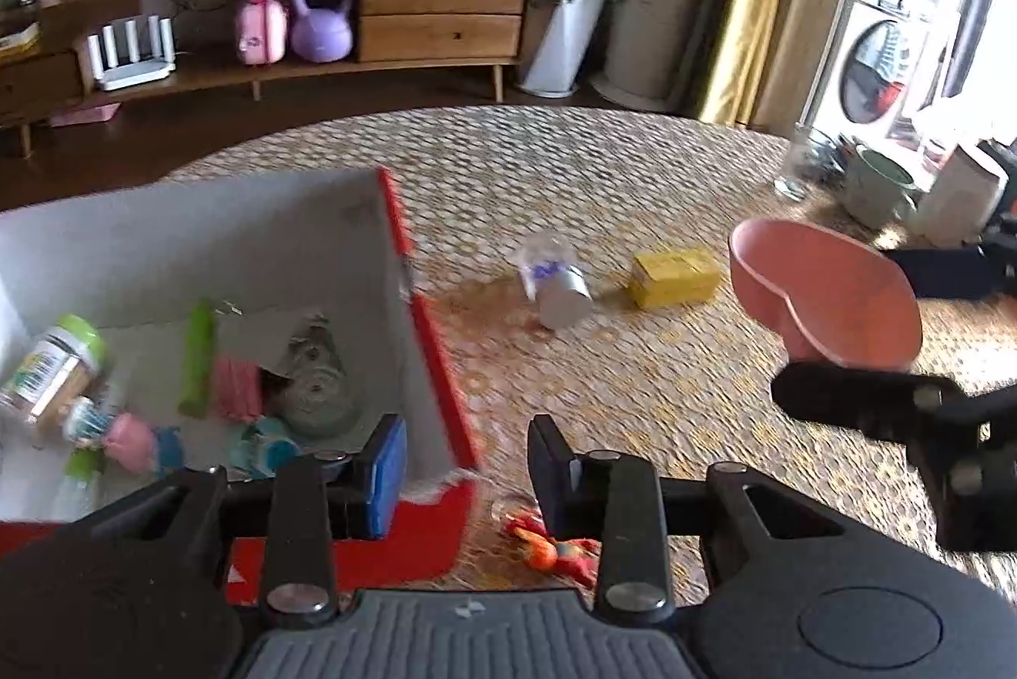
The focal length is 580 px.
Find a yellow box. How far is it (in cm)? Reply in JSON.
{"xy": [672, 275], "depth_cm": 41.7}
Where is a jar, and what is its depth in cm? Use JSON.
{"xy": [65, 359], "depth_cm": 28.6}
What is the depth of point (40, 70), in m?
1.248
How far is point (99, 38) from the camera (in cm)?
137.6
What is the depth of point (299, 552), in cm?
7.3
